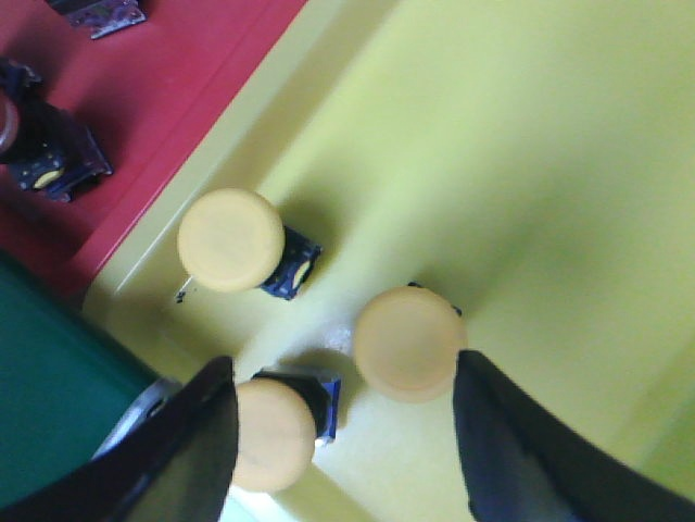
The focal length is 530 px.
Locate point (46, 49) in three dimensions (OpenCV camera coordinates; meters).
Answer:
(-0.161, -0.107, 0.291)

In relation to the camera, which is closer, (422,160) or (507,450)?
(507,450)

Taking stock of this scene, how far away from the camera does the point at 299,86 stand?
0.25 meters

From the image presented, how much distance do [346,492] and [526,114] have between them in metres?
0.19

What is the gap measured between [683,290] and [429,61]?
155 millimetres

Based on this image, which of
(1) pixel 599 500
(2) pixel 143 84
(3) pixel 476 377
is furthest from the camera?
(2) pixel 143 84

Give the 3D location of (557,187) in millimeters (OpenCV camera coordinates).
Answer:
(98, -28, 247)

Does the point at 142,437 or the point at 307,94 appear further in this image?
the point at 307,94

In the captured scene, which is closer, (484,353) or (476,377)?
(476,377)

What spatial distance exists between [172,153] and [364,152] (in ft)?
0.30

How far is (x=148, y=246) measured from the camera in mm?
241

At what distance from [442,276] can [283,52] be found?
0.13 m

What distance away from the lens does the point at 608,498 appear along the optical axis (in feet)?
0.21

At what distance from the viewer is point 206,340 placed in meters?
0.26

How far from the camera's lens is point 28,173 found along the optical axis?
0.24 m

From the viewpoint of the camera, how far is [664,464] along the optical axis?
0.23 meters

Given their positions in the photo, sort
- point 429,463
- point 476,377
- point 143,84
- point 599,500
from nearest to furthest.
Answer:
1. point 599,500
2. point 476,377
3. point 429,463
4. point 143,84

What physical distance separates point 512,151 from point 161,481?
222mm

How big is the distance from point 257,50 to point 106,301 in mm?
132

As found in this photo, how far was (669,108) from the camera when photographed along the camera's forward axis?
24.4 centimetres

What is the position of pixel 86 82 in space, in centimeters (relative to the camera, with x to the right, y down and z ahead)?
(-13.6, -8.8, 28.6)

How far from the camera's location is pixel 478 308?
0.25 metres

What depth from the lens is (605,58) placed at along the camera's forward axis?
0.25 m
